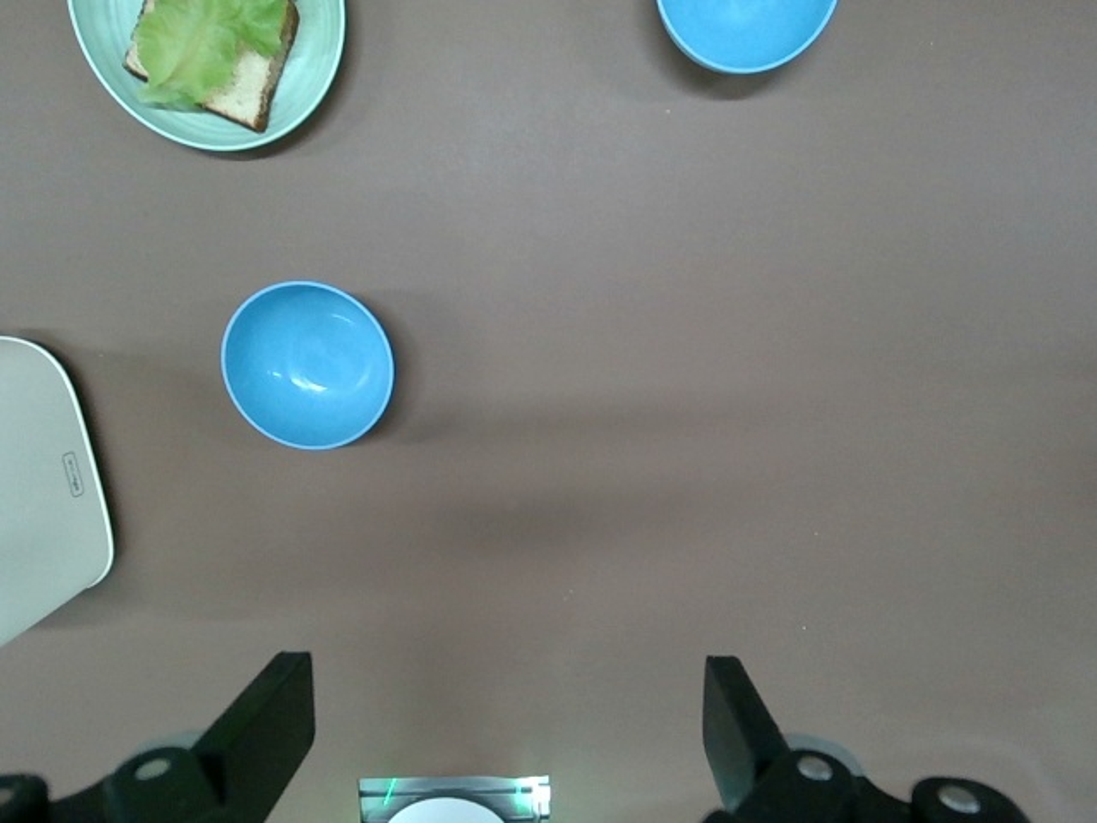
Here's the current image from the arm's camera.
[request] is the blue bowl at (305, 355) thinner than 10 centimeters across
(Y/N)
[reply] N
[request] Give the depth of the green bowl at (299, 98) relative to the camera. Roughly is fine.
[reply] About 52 centimeters
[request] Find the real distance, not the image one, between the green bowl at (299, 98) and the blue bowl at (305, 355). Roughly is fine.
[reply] About 20 centimeters
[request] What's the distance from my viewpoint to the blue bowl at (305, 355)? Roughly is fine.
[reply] About 56 centimeters
